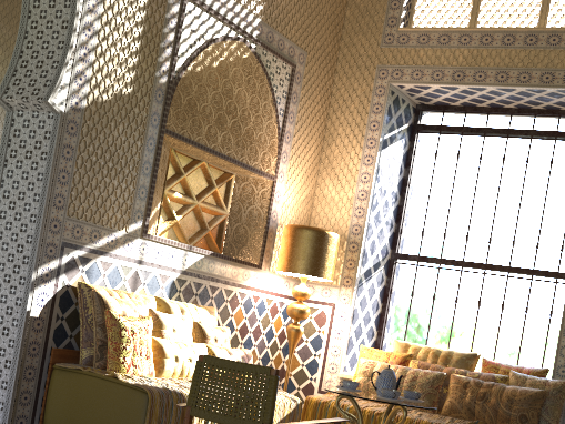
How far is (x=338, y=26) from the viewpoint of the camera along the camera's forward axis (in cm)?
1384

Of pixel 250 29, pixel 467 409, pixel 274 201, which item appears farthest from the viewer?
pixel 274 201

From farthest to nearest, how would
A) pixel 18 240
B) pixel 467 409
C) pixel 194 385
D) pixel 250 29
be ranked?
pixel 250 29, pixel 467 409, pixel 18 240, pixel 194 385

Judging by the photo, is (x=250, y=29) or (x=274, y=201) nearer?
(x=250, y=29)

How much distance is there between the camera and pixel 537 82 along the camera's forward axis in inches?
488

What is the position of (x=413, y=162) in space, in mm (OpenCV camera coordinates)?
(1870, -695, 14157)

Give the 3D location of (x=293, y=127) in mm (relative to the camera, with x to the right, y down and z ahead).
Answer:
(149, -1093, 13063)

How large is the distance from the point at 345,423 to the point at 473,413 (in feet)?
4.90

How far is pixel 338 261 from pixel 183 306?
3.05 m

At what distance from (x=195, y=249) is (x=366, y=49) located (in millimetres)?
4125

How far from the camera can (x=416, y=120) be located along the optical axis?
559 inches

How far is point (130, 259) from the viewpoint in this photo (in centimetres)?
1044

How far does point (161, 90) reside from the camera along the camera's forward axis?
10.7 metres

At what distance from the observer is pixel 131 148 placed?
10.3m

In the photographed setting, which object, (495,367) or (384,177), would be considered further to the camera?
(384,177)

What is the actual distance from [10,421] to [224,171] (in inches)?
175

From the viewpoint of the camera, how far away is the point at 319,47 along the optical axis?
13.5 metres

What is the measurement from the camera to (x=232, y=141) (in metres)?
11.9

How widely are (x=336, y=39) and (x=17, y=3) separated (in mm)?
5177

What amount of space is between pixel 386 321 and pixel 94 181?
18.1ft

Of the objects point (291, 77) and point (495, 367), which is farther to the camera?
point (291, 77)

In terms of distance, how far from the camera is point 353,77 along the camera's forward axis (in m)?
13.8

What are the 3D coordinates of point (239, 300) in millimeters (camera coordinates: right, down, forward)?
(-542, 1105, 12291)
